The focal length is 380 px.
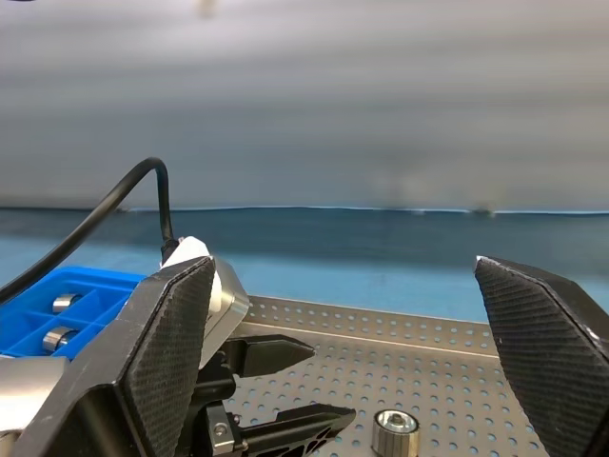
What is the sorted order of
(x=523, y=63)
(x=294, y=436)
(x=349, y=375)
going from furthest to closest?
(x=523, y=63)
(x=349, y=375)
(x=294, y=436)

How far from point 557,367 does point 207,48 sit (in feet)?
2.210

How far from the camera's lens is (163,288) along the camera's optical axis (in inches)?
2.99

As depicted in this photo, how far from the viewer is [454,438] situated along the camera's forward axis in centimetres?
29.2

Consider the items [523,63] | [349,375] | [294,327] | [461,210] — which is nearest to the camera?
[349,375]

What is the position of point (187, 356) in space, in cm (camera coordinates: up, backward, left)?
(-2.7, -8.2, 2.4)

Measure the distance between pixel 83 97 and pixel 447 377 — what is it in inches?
30.18

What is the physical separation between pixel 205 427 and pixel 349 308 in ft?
0.840

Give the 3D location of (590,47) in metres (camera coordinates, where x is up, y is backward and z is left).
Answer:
(0.260, -0.519, -0.408)

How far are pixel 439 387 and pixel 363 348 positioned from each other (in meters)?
0.082

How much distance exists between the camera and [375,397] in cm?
33.5

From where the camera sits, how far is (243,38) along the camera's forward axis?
60.3 centimetres

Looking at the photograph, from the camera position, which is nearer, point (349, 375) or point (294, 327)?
point (349, 375)

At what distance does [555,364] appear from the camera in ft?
0.232

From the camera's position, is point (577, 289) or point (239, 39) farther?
point (239, 39)

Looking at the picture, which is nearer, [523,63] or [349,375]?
[349,375]

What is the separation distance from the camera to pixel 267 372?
244 mm

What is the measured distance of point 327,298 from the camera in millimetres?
471

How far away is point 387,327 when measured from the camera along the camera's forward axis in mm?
398

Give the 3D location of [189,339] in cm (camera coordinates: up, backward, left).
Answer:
(-2.4, -8.4, 2.4)

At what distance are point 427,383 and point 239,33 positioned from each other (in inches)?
22.32

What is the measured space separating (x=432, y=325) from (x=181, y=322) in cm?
35.5

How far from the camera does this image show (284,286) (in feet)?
1.647
